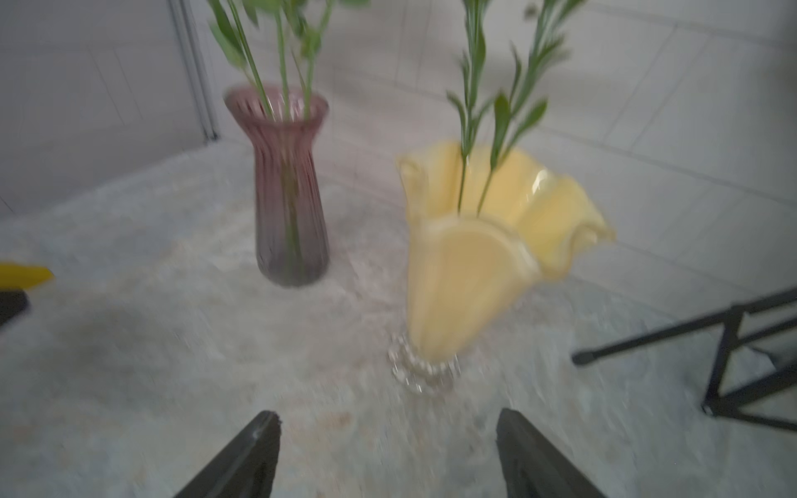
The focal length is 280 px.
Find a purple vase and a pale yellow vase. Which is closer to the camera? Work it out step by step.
Purple vase: pixel (292, 246), depth ≈ 38.3 cm
Pale yellow vase: pixel (480, 258), depth ≈ 16.9 cm
Depths: 16.9 < 38.3
Closer to the camera: pale yellow vase
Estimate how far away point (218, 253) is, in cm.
44.4
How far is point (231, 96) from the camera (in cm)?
27.5
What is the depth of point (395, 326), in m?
0.390
